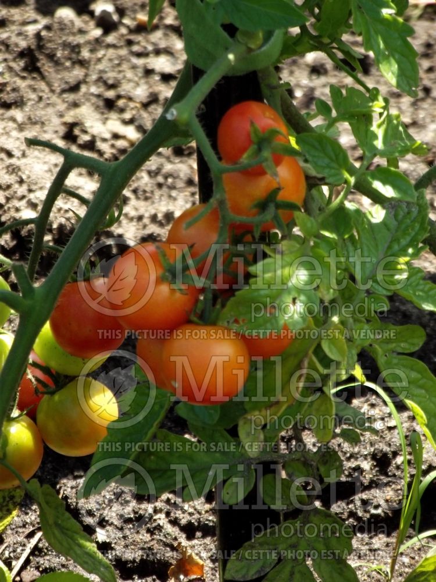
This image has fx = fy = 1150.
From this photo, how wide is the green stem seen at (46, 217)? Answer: 0.5 cm.
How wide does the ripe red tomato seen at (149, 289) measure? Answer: 3.5 cm.
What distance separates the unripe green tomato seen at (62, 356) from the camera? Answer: 56.3 cm.
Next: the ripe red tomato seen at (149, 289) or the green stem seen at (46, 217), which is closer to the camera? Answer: The ripe red tomato.
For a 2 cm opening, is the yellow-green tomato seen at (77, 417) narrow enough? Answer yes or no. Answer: No.
